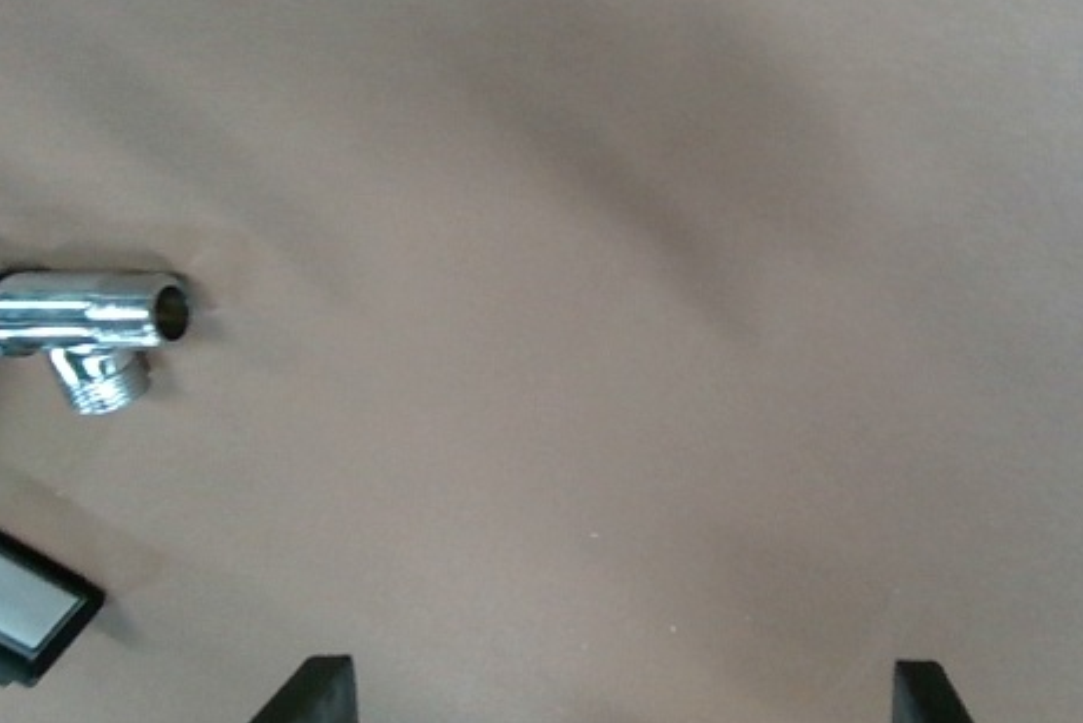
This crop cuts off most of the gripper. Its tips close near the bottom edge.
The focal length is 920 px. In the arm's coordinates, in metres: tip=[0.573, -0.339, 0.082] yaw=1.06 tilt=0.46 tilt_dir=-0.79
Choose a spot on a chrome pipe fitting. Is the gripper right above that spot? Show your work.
Chrome pipe fitting: at (74, 316)
Where the gripper would land: (685, 430)
Error right in the picture ≈ -0.151 m
Error up in the picture ≈ 0.036 m
Picture right, in the arm's axes = (cos(yaw), sin(yaw)) = (cos(1.06), sin(1.06)) = (0.489, 0.872)
Picture up, in the arm's axes = (-sin(yaw), cos(yaw)) = (-0.872, 0.489)
Move = error right × picture right + error up × picture up = -0.151 × (0.489, 0.872) + 0.036 × (-0.872, 0.489) = (-0.105, -0.114) m
New position = tip + move = (0.573, -0.339) + (-0.105, -0.114) = (0.468, -0.453) m
Distance to move = √((-0.105)² + (-0.114)²) = 0.155 m
Lined up (within 0.02 m)? 0.155 ≥ 0.02, so no
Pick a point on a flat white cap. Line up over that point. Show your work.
Flat white cap: at (8, 604)
Where the gripper would land: (685, 430)
Error right in the picture ≈ -0.223 m
Error up in the picture ≈ -0.076 m
Picture right, in the arm's axes = (cos(yaw), sin(yaw)) = (cos(1.06), sin(1.06)) = (0.489, 0.872)
Picture up, in the arm's axes = (-sin(yaw), cos(yaw)) = (-0.872, 0.489)
Move = error right × picture right + error up × picture up = -0.223 × (0.489, 0.872) + (-0.076) × (-0.872, 0.489) = (-0.043, -0.232) m
New position = tip + move = (0.573, -0.339) + (-0.043, -0.232) = (0.530, -0.571) m
Distance to move = √((-0.043)² + (-0.232)²) = 0.236 m
Lined up before the move (within 0.02 m)? 0.236 ≥ 0.02, so no
